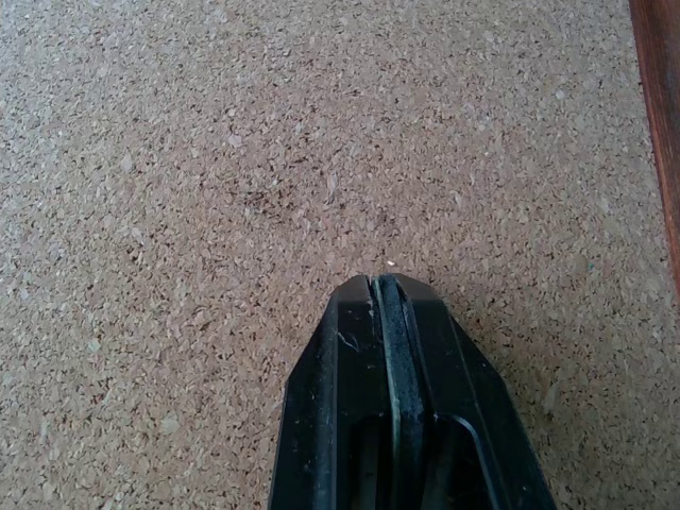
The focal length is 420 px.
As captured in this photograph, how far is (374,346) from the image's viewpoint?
68 millimetres

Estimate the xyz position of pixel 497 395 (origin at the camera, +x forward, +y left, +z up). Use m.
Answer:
(0.063, -0.024, -0.021)

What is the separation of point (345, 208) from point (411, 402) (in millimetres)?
65

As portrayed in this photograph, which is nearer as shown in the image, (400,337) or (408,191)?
(400,337)

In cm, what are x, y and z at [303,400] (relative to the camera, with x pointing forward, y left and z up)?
(6.4, 0.6, -2.2)

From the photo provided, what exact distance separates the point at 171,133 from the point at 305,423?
0.337ft

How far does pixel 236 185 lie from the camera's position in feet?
0.39

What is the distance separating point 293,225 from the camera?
0.12 meters

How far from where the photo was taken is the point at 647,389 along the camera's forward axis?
0.10 meters

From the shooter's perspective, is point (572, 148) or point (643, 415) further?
point (572, 148)

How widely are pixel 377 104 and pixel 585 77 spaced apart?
0.211ft

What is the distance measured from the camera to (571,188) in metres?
0.11

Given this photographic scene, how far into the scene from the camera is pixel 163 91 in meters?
0.13

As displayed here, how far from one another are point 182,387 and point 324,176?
0.219 ft

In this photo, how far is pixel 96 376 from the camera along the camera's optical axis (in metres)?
0.10

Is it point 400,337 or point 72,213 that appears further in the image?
point 72,213

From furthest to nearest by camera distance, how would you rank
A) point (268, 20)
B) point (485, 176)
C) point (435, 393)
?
point (268, 20)
point (485, 176)
point (435, 393)

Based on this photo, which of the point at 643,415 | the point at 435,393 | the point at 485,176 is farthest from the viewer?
the point at 485,176

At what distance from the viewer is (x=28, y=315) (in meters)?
0.11

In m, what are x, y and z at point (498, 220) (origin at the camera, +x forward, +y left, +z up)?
(0.112, -0.043, 0.010)

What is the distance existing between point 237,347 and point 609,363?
0.295 ft

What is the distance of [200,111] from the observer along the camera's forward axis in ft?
0.43

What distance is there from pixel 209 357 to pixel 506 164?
9.5cm
